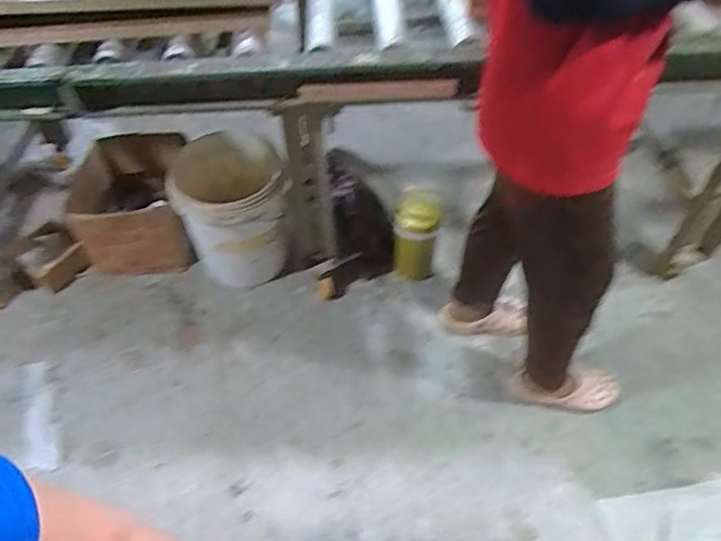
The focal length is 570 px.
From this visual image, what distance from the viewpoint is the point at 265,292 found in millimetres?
1650

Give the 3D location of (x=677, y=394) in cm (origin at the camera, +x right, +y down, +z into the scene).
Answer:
(78.5, 30.9, 148.1)

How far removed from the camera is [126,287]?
1642 millimetres

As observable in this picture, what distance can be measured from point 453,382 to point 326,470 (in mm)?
404

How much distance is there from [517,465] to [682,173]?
974 mm

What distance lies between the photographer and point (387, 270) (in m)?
1.719

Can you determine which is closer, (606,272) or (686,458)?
(606,272)

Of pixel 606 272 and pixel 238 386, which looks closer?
pixel 606 272

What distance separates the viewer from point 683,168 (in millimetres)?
1683

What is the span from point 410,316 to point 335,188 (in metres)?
0.433

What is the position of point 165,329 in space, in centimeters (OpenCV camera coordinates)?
(-55.5, 16.8, 156.8)

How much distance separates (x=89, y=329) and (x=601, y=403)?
1.370 meters

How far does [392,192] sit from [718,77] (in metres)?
0.972

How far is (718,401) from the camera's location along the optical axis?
1.477 m

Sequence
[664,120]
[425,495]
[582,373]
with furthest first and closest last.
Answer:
[664,120] > [582,373] > [425,495]

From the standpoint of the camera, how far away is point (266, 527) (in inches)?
50.21

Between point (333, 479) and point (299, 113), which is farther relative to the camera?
point (333, 479)

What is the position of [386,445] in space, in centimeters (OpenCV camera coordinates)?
(6.1, 43.2, 141.0)

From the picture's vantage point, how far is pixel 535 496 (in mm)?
1321

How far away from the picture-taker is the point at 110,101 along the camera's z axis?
1124mm

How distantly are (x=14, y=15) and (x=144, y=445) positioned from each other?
3.258ft

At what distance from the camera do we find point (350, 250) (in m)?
1.657

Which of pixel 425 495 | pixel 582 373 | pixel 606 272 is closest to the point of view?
pixel 606 272
